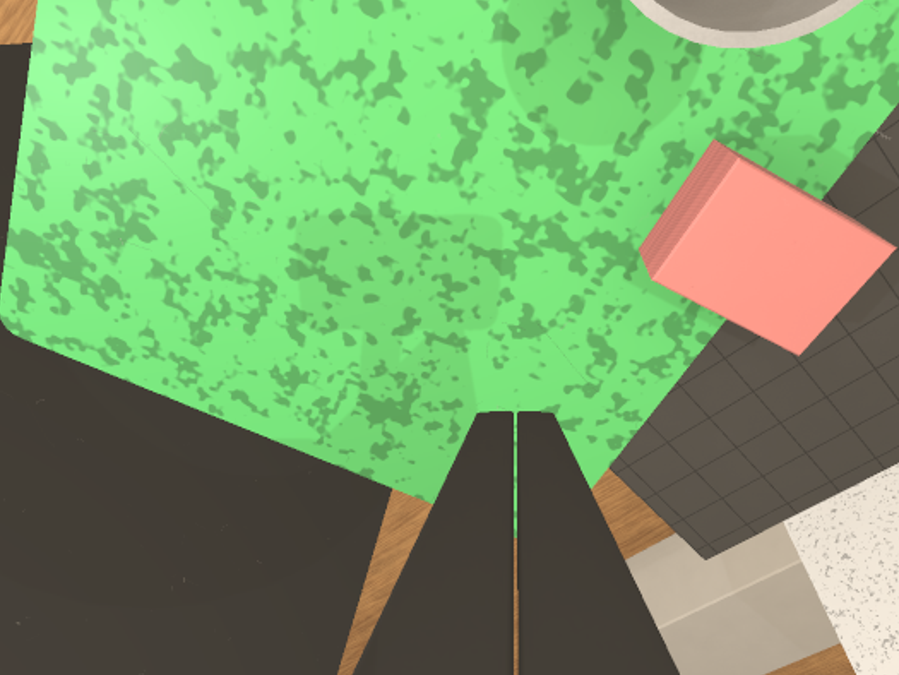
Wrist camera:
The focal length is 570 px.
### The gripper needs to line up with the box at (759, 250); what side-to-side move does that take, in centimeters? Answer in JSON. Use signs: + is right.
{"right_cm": 8.5}

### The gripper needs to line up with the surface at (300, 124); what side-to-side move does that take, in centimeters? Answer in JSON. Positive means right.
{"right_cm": -8.2}

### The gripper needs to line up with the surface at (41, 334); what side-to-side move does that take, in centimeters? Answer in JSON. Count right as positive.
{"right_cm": -21.9}

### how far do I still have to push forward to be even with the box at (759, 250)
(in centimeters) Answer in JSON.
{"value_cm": 11.4}

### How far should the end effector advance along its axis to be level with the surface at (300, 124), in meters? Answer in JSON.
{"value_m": 0.150}

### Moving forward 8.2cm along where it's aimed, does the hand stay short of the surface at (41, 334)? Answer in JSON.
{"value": true}

